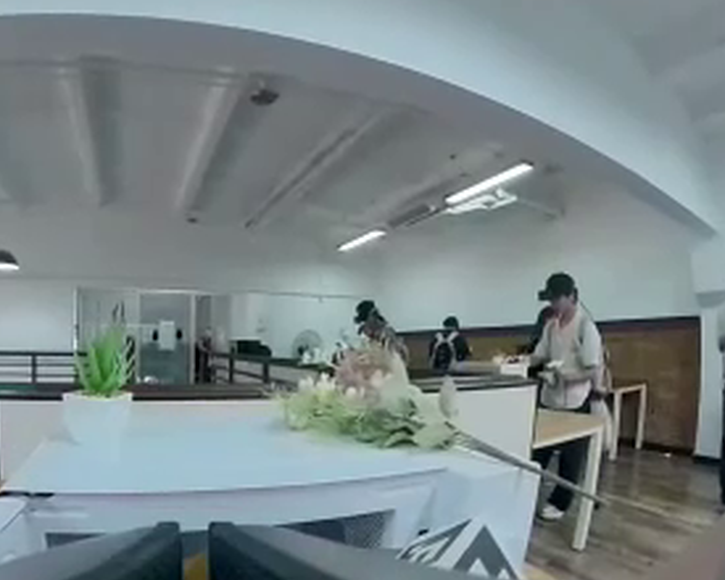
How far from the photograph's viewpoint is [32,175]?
12.472 feet

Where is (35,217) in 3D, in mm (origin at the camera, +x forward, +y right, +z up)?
(4513, -4648, 1254)

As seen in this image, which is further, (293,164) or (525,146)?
(293,164)

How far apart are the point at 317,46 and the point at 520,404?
4.727ft

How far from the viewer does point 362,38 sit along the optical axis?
1.446m

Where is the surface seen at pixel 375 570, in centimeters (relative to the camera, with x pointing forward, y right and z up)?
(7.2, 0.7, -5.5)

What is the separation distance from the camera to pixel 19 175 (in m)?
3.682

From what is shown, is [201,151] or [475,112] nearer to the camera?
[475,112]

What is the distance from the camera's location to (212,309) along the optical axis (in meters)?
6.021

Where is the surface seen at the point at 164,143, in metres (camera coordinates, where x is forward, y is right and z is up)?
(4.039, -2.094, 1.739)

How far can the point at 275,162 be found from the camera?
473.6 cm

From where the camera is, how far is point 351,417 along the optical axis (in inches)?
15.77

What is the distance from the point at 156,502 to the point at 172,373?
6.056 meters

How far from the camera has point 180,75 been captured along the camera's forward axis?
3058 mm

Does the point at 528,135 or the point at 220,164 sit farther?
the point at 220,164

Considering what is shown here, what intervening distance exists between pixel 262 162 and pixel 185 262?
2261 mm

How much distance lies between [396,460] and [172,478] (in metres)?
0.193

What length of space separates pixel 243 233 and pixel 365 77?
211.46 inches

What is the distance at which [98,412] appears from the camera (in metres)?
0.273

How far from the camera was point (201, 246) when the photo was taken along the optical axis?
6087 mm

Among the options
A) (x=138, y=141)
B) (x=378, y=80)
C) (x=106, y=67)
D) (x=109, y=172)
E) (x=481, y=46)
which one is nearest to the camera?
(x=378, y=80)

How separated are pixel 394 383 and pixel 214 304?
20.082 ft

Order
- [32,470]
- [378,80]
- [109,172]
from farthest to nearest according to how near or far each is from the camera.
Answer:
[109,172], [378,80], [32,470]
